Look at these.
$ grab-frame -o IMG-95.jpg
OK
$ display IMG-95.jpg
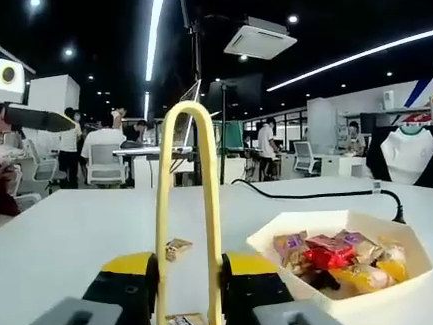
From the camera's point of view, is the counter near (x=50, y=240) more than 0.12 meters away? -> yes
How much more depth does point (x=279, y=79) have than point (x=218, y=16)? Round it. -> 2.1 meters
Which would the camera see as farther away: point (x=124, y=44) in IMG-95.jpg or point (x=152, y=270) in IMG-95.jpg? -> point (x=124, y=44) in IMG-95.jpg
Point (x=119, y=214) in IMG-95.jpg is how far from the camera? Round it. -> 0.3 meters
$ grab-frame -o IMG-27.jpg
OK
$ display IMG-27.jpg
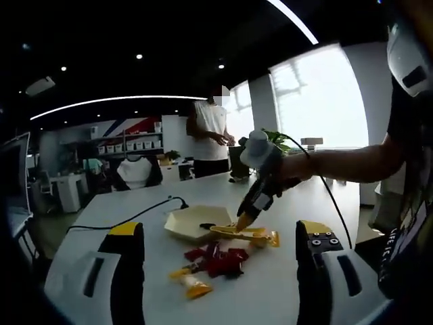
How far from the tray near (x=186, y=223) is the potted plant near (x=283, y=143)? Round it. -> 0.9 meters
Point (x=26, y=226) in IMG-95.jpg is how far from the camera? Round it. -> 0.2 meters
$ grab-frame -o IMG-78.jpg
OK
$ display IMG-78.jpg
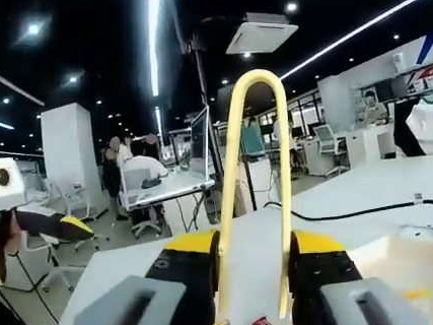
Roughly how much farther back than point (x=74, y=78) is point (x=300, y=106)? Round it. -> 1.9 meters
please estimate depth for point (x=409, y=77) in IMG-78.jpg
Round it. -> 2.9 meters
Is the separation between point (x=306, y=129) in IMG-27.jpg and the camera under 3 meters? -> yes
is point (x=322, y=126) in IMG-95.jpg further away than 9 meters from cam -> no
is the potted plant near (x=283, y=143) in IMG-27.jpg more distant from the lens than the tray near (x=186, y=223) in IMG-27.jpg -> yes
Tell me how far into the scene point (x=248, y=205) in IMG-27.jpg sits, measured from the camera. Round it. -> 0.3 meters
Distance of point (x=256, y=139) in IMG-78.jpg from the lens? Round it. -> 1.8 meters
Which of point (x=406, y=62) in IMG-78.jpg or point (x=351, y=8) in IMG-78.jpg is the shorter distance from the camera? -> point (x=351, y=8) in IMG-78.jpg
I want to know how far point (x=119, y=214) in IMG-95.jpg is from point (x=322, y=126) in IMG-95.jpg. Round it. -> 6.0 meters
